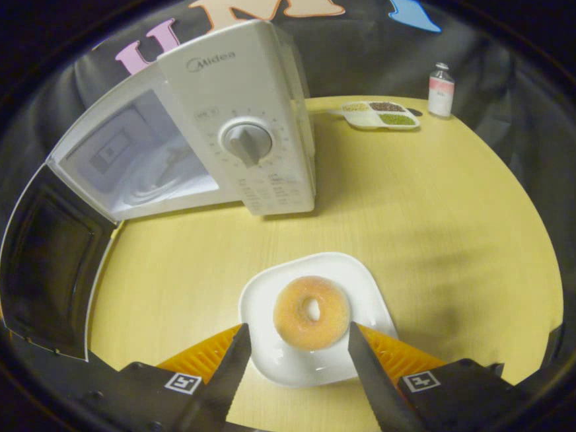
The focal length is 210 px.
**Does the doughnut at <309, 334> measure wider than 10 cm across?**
no

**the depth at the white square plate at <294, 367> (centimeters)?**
It's about 16.3 cm away.

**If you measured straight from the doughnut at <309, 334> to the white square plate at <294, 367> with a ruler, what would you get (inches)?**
Roughly 1.8 in.

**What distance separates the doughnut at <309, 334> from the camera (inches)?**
Around 6.3 in.

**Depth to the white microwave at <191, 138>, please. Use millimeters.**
172 mm or so.

